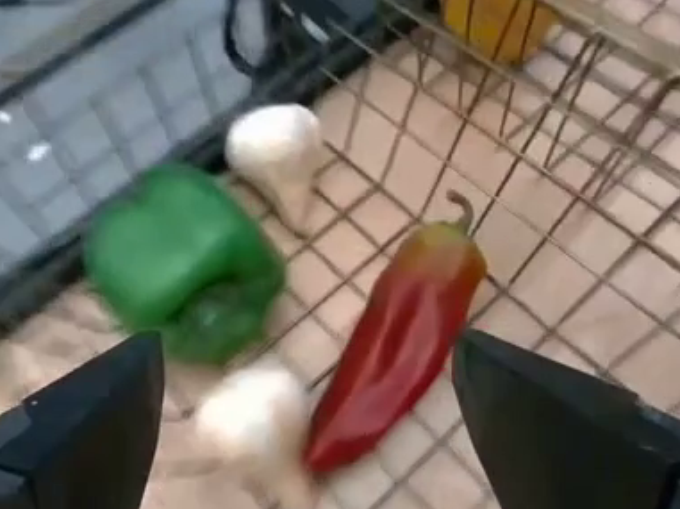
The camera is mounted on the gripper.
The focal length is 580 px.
The approach depth from the fingertips to the red chilli is about 12 centimetres.
From the fingertips, the distance to the green pepper comes to 12 centimetres.
The side of the gripper that the red chilli is on is the right.
